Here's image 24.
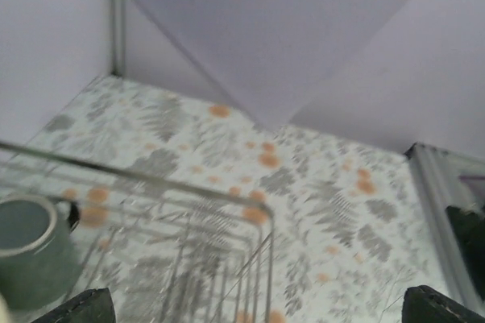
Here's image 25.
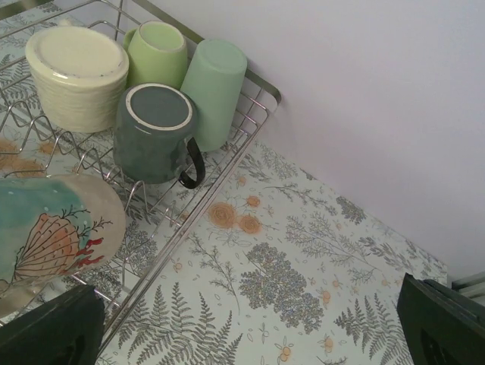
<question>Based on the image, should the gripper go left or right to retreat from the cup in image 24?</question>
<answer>right</answer>
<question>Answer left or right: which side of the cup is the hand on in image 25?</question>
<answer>right</answer>
